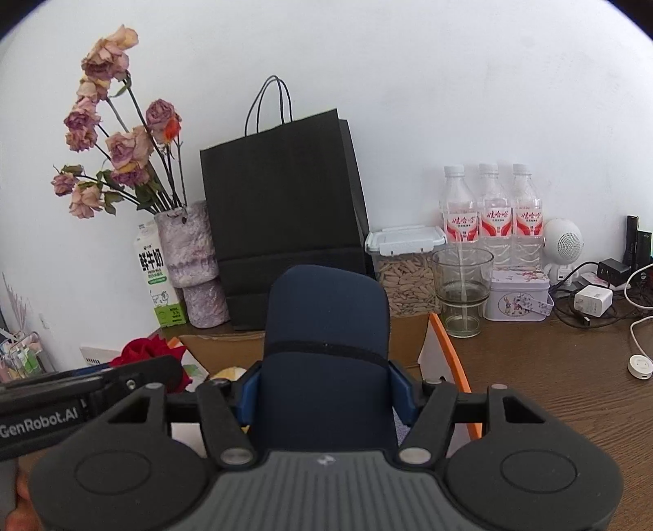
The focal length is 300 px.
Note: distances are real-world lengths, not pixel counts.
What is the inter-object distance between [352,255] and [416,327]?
16.1cm

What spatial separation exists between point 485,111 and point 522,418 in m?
0.53

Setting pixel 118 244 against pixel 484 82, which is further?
pixel 118 244

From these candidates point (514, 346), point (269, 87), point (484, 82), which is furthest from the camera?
point (269, 87)

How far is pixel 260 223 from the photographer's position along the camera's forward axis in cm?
46.1

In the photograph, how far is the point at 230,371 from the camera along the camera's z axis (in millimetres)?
310

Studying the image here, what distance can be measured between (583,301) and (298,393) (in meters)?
0.48

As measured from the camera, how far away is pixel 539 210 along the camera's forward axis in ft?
1.31

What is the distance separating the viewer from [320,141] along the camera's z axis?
15.23 inches

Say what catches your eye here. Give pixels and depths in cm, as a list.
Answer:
- dark blue case (327, 327): 12.2 cm
- brown wooden table (571, 400): 22.4 cm

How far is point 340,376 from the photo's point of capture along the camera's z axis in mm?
114

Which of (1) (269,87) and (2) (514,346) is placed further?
(1) (269,87)

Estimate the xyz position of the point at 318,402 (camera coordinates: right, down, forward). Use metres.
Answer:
(-0.003, 0.040, 0.109)

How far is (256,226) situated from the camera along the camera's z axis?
465 mm

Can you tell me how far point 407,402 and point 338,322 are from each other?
0.04m

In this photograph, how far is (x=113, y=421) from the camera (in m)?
0.06

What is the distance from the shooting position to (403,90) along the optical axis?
0.42m

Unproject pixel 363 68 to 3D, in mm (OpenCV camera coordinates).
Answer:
(63, -395, 419)
